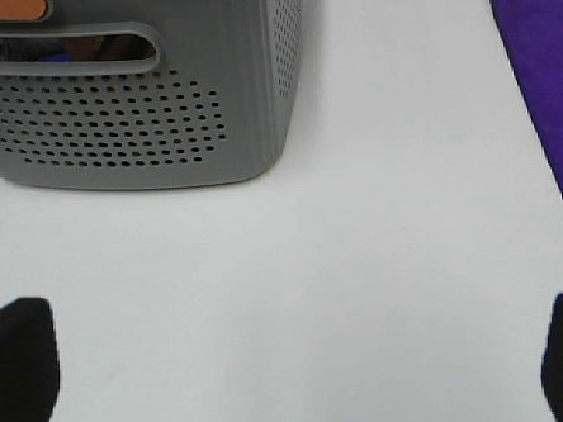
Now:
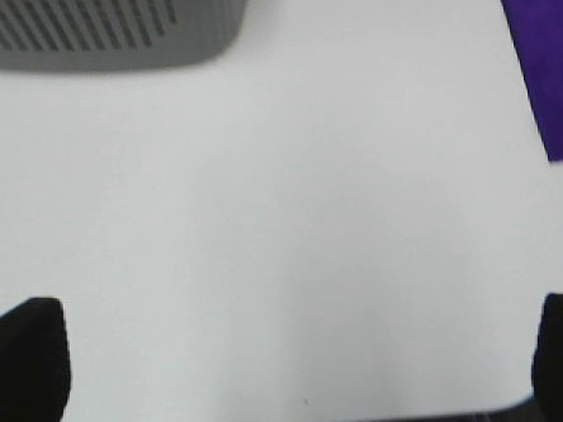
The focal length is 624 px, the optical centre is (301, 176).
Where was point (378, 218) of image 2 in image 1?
[421, 332]
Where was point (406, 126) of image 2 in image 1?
[446, 239]
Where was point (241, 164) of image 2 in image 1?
[282, 274]
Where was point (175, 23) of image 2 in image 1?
[224, 140]
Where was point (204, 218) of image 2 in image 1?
[244, 328]
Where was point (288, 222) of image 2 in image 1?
[328, 334]
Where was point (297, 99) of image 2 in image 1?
[337, 213]
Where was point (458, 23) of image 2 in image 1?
[493, 144]
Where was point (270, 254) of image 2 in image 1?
[310, 366]
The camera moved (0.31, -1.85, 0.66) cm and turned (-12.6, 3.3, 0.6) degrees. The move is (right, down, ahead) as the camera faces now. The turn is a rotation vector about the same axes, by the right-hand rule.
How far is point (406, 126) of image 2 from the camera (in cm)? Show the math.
Match in image 1: (446, 239)
Lens distortion: small
Corrected for the turn = (446, 239) rotated by (12.6, -3.3, -0.6) degrees = (409, 100)
Shift in y = 100 - 126 = -26 px
Pixels from centre = 100 - 176 = -76 px
Depth = (focal length * move down - pixels from centre * move ahead) / shift = (624 * (-1.85) - (-76) * 0.66) / (-26) = (-1154.4 - (-50.16)) / (-26) = -1104.24 / (-26) = 42.5 cm
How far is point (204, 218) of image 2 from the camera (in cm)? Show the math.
Match in image 1: (244, 328)
Lens distortion: small
Corrected for the turn = (244, 328) rotated by (12.6, -3.3, -0.6) degrees = (210, 189)
Shift in y = 189 - 218 = -29 px
Pixels from centre = 189 - 176 = 13 px
Depth = (focal length * move down - pixels from centre * move ahead) / shift = (624 * (-1.85) - 13 * 0.66) / (-29) = (-1154.4 - 8.58) / (-29) = -1162.98 / (-29) = 40.1 cm
